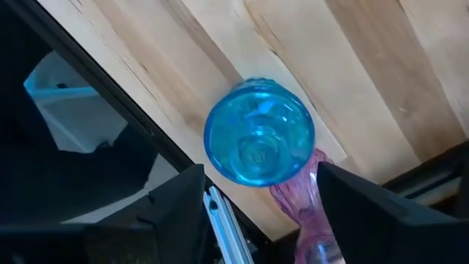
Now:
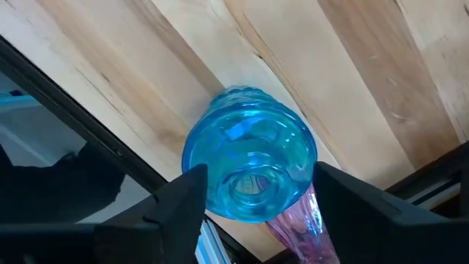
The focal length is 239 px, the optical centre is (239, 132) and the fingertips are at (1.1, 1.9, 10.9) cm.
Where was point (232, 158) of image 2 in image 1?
[244, 129]
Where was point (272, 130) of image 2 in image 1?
[279, 111]
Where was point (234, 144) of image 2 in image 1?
[245, 120]
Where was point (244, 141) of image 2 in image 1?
[254, 118]
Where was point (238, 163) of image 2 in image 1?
[248, 133]
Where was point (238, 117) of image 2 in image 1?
[250, 98]
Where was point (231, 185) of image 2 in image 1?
[241, 151]
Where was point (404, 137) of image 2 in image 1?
[410, 131]
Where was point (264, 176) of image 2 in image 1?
[269, 145]
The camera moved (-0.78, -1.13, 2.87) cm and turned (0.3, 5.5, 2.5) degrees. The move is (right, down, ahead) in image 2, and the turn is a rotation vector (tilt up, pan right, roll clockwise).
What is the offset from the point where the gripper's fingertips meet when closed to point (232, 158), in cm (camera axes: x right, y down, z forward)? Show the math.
Match in image 1: (244, 129)
Lens distortion: small
With the camera's turn undone = (244, 129) rotated by (-0.3, -5.5, -2.5) degrees = (221, 131)
Disparity in y = 131 - 158 = -27 px
Pixels from centre = 131 - 132 = -1 px
Depth = (focal length * move down - pixels from centre * move ahead) / disparity = (239 * (-1.13) - (-1) * 2.87) / (-27) = (-270.07 - (-2.87)) / (-27) = -267.2 / (-27) = 9.9 cm
Right of the camera = (x - centre x) * depth / focal length = (232 - 239) * 9.9 / 239 = -0.3 cm
Down from the camera = (y - centre y) * depth / focal length = (158 - 132) * 9.9 / 239 = 1.1 cm
From the fingertips = (right, down, depth) - fingertips = (-0.3, 1.1, 9.9) - (1.1, 1.9, 10.9) = (-1.4, -0.8, -1.0) cm
Between the fingers? maybe
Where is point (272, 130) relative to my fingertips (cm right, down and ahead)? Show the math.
Match in image 1: (279, 111)
Lens distortion: small
With the camera's turn undone = (279, 111) rotated by (-0.3, -5.5, -2.5) degrees = (255, 111)
Disparity in y = 111 - 130 = -19 px
Pixels from centre = 111 - 132 = -21 px
Depth = (focal length * move down - pixels from centre * move ahead) / disparity = (239 * (-1.13) - (-21) * 2.87) / (-19) = (-270.07 - (-60.27)) / (-19) = -209.8 / (-19) = 11.0 cm
Right of the camera = (x - centre x) * depth / focal length = (272 - 239) * 11.0 / 239 = 1.5 cm
Down from the camera = (y - centre y) * depth / focal length = (130 - 132) * 11.0 / 239 = -0.1 cm
From the fingertips = (right, down, depth) - fingertips = (1.5, -0.1, 11.0) - (1.1, 1.9, 10.9) = (0.4, -2.0, 0.1) cm
Between the fingers? maybe
